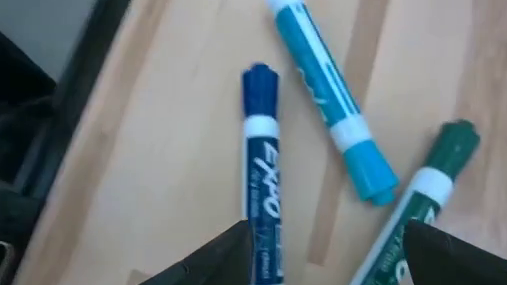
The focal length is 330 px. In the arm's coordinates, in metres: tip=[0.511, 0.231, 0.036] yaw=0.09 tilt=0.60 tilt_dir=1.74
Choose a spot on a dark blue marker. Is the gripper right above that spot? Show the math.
Dark blue marker: at (258, 183)
Going straight down, the gripper lands at: (324, 235)
Gap right in the picture ≈ -0.028 m
Gap up in the picture ≈ 0.022 m
Picture right, in the arm's axes = (cos(yaw), sin(yaw)) = (cos(0.09), sin(0.09)) = (0.996, 0.090)
Picture up, in the arm's axes = (-sin(yaw), cos(yaw)) = (-0.090, 0.996)
Move = gap right × picture right + gap up × picture up = -0.028 × (0.996, 0.090) + 0.022 × (-0.090, 0.996) = (-0.030, 0.019) m
Target = tip + move = (0.511, 0.231) + (-0.030, 0.019) = (0.481, 0.250) m
Distance to move = √((-0.030)² + 0.019²) = 0.036 m
Lined up (within 0.02 m)? 0.036 ≥ 0.02, so no
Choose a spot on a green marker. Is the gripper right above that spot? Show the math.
Green marker: at (406, 233)
Going straight down, the gripper lands at: (324, 235)
Gap right in the picture ≈ 0.025 m
Gap up in the picture ≈ -0.001 m
Picture right, in the arm's axes = (cos(yaw), sin(yaw)) = (cos(0.09), sin(0.09)) = (0.996, 0.090)
Picture up, in the arm's axes = (-sin(yaw), cos(yaw)) = (-0.090, 0.996)
Move = gap right × picture right + gap up × picture up = 0.025 × (0.996, 0.090) + (-0.001) × (-0.090, 0.996) = (0.025, 0.001) m
Target = tip + move = (0.511, 0.231) + (0.025, 0.001) = (0.536, 0.232) m
Distance to move = √(0.025² + 0.001²) = 0.025 m
Lined up (within 0.02 m)? 0.025 ≥ 0.02, so no
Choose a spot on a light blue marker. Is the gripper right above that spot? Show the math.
Light blue marker: at (331, 93)
Going straight down, the gripper lands at: (324, 235)
Gap right in the picture ≈ 0.004 m
Gap up in the picture ≈ 0.063 m
Picture right, in the arm's axes = (cos(yaw), sin(yaw)) = (cos(0.09), sin(0.09)) = (0.996, 0.090)
Picture up, in the arm's axes = (-sin(yaw), cos(yaw)) = (-0.090, 0.996)
Move = gap right × picture right + gap up × picture up = 0.004 × (0.996, 0.090) + 0.063 × (-0.090, 0.996) = (-0.002, 0.063) m
Target = tip + move = (0.511, 0.231) + (-0.002, 0.063) = (0.509, 0.294) m
Distance to move = √((-0.002)² + 0.063²) = 0.063 m
Lined up (within 0.02 m)? 0.063 ≥ 0.02, so no
